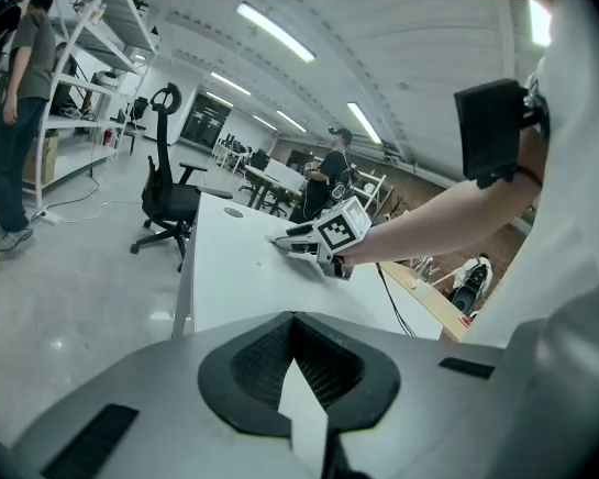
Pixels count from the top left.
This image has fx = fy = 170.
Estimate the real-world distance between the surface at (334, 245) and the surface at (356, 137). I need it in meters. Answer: 4.855
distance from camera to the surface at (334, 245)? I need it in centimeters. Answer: 29.5
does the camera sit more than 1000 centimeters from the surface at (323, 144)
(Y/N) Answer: N.
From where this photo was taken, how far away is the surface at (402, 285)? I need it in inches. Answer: 29.5
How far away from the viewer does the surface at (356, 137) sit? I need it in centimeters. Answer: 398.9
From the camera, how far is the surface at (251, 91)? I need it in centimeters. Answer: 394.0
